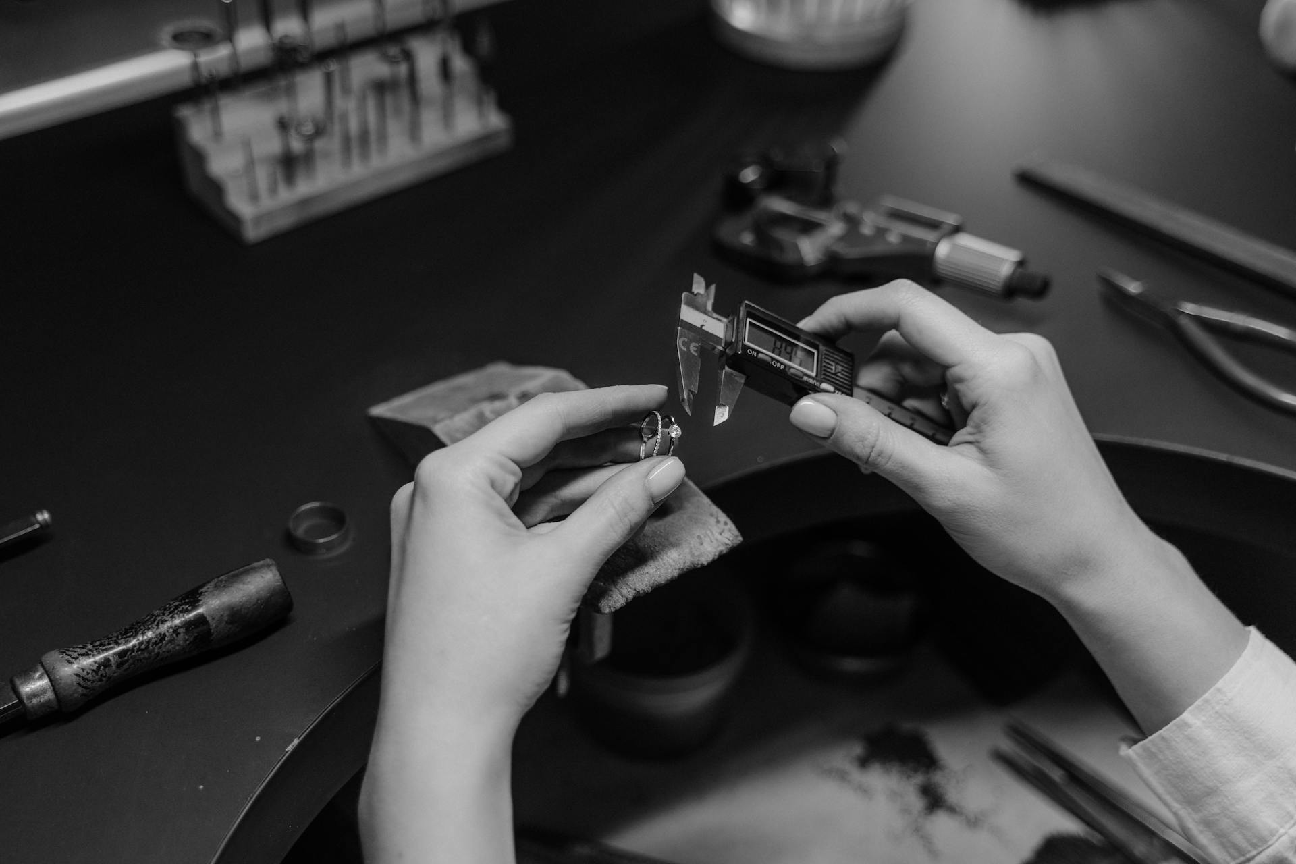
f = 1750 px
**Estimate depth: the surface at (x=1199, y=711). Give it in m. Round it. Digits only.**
0.86

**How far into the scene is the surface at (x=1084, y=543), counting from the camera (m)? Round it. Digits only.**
0.84

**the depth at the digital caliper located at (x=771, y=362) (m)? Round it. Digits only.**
0.85

